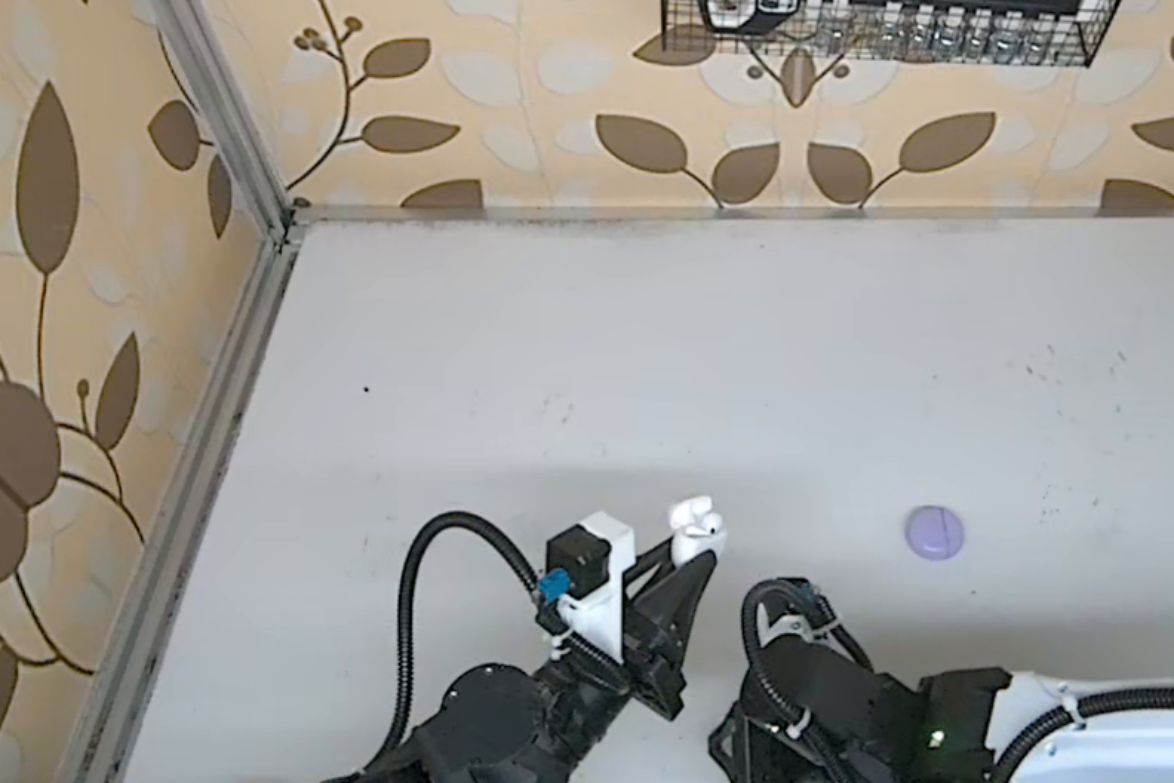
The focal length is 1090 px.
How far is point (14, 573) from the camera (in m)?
0.841
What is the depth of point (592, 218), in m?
1.225
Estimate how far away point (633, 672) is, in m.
0.658
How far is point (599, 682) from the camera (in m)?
0.657
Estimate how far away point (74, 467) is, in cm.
92.3
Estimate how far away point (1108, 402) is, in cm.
106.9
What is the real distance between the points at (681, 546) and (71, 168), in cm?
61.8
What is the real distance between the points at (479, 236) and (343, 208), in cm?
17.8
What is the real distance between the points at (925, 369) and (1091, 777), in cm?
57.7
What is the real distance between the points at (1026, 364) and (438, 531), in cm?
64.2
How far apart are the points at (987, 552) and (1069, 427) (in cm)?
16.9
